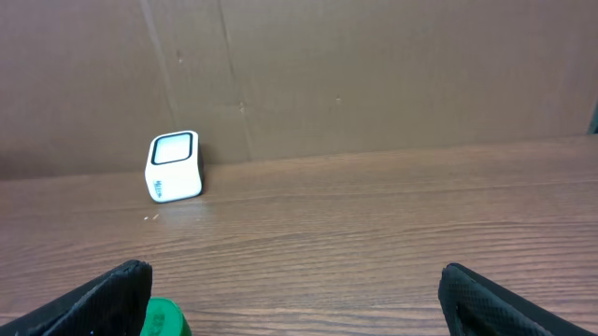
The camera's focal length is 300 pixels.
point x=326, y=251 or point x=69, y=42 farther away - point x=69, y=42
point x=459, y=79 depth estimate - 0.546 metres
distance from point x=315, y=24 to point x=326, y=251 - 0.386 metres
closer one (point x=285, y=144, point x=315, y=24) - point x=315, y=24
viewer distance to point x=138, y=115 - 0.637 metres
dist point x=285, y=144 to point x=407, y=17 - 0.320 metres
range to point x=407, y=17 - 0.509 metres
